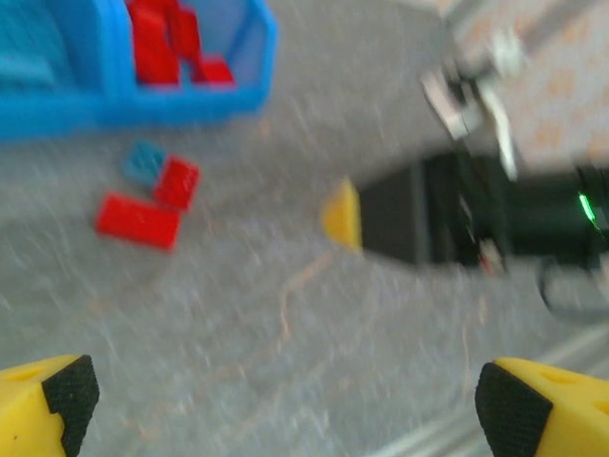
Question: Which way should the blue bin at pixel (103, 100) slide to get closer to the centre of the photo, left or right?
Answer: Right

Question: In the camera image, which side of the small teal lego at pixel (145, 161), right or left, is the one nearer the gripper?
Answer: Right

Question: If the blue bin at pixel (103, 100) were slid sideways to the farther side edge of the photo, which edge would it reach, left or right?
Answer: Right

